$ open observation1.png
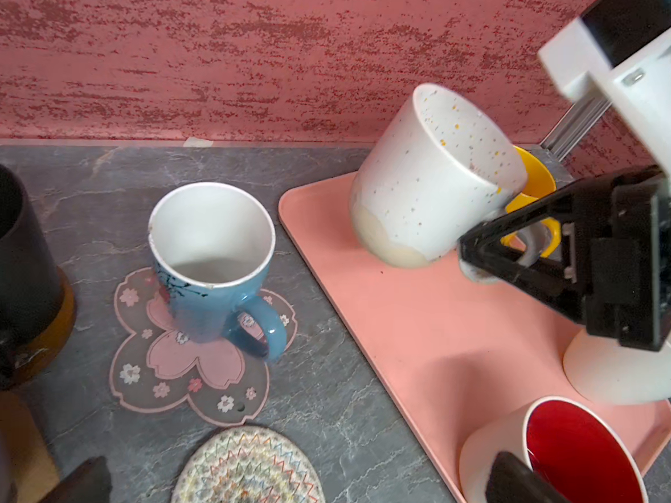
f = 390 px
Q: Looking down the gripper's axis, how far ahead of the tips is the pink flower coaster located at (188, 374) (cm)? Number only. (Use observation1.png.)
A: 16.8
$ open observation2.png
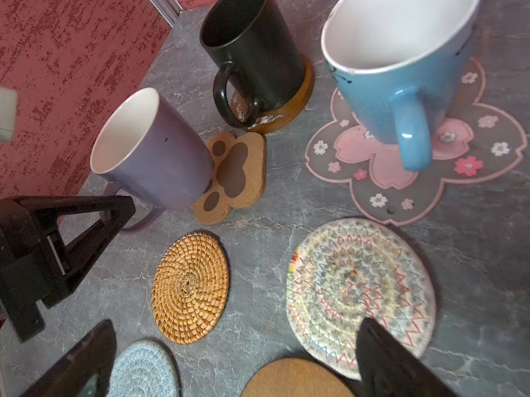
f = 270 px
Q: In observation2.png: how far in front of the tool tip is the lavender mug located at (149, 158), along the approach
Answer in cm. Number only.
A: 14.1
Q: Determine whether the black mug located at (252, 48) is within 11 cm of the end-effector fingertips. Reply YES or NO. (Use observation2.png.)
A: NO
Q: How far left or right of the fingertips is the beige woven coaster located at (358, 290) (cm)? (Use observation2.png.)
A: 9.7 right
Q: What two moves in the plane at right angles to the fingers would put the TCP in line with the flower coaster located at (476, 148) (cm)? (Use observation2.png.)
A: 18.3 right, 1.8 up
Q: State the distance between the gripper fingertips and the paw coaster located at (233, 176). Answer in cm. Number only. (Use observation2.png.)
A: 23.0
